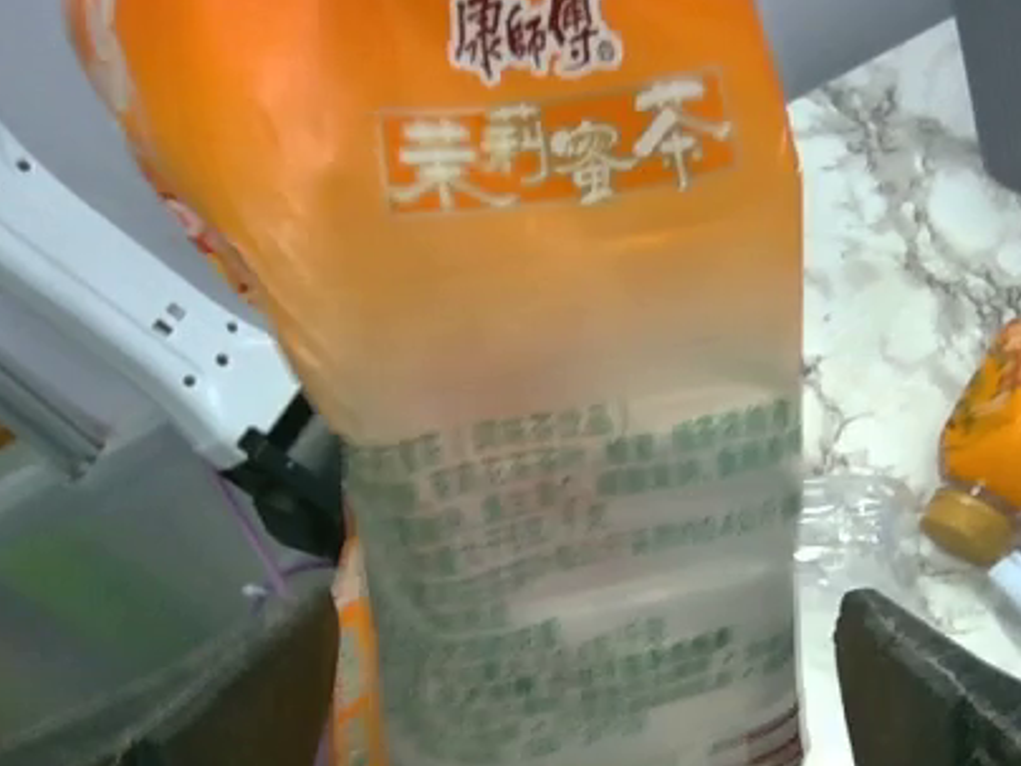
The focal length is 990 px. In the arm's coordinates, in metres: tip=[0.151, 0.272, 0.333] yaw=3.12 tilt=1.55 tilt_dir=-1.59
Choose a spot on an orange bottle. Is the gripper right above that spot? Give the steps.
Orange bottle: pixel (466, 107)
Going straight down, the gripper lands at: (590, 612)
Error right in the picture ≈ 0.016 m, after correcting for the viewing angle (in raw pixels, the point is left of the landing spot)
Error up in the picture ≈ 0.010 m
Picture right, in the arm's axes = (cos(yaw), sin(yaw)) = (cos(3.12), sin(3.12)) = (-1.000, 0.022)
Picture up, in the arm's axes = (-sin(yaw), cos(yaw)) = (-0.022, -1.000)
Move = error right × picture right + error up × picture up = 0.016 × (-1.000, 0.022) + 0.010 × (-0.022, -1.000) = (-0.016, -0.010) m
Goal = tip + move = (0.151, 0.272) + (-0.016, -0.010) = (0.135, 0.262) m
Distance to move = √((-0.016)² + (-0.010)²) = 0.019 m
Lined up (within 0.02 m)? 0.019 < 0.02, so yes
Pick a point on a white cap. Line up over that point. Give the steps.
White cap: pixel (1017, 577)
Going straight down, the gripper lands at: (590, 612)
Error right in the picture ≈ 0.089 m
Error up in the picture ≈ 0.161 m
Picture right, in the arm's axes = (cos(yaw), sin(yaw)) = (cos(3.12), sin(3.12)) = (-1.000, 0.022)
Picture up, in the arm's axes = (-sin(yaw), cos(yaw)) = (-0.022, -1.000)
Move = error right × picture right + error up × picture up = 0.089 × (-1.000, 0.022) + 0.161 × (-0.022, -1.000) = (-0.093, -0.159) m
Goal = tip + move = (0.151, 0.272) + (-0.093, -0.159) = (0.058, 0.113) m
Distance to move = √((-0.093)² + (-0.159)²) = 0.184 m
Already lined up (within 0.02 m)? 0.184 ≥ 0.02, so no
